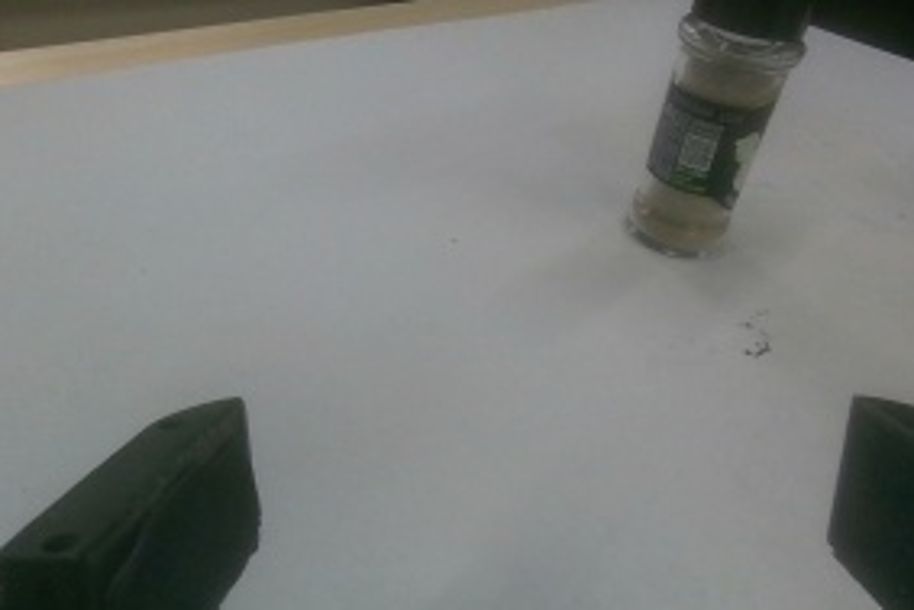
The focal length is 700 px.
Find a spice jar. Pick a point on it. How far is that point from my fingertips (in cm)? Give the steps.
Where the fingertips would meet: pixel (534, 434), depth: about 11.4 cm
Spice jar: pixel (744, 53), depth: about 22.0 cm
Ahead = object depth - fingertip depth = 22.0 - 11.4 = 10.6 cm
Right of the fingertips: about 7.5 cm
Down from the fingertips: about -11.3 cm
Straight-line distance = sqrt(ahead^2 + right^2 + down^2) = sqrt(10.6^2 + 7.5^2 + (-11.3)^2) = 17.2 cm
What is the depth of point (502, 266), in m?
0.255
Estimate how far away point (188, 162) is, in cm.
28.1
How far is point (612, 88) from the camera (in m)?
0.405
